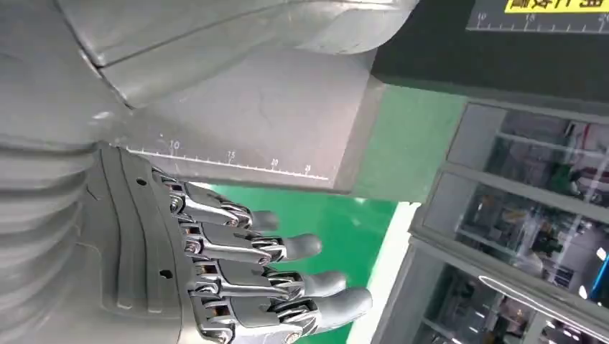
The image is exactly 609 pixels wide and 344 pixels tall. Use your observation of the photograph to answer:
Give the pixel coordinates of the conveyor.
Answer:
(287, 122)

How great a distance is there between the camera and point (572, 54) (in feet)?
0.801

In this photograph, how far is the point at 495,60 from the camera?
282 mm

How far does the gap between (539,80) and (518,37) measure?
45 millimetres

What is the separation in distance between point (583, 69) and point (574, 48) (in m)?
0.019

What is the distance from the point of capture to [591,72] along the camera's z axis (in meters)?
0.235

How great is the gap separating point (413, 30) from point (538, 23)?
0.112 metres

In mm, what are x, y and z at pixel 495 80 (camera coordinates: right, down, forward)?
(173, -85, 280)

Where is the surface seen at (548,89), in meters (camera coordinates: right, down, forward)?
(0.200, -0.070, 0.253)

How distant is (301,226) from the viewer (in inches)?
15.04

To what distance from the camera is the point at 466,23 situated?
0.987ft

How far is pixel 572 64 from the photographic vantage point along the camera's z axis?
0.244 m

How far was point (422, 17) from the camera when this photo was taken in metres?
0.330

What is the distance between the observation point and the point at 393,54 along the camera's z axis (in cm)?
34.9
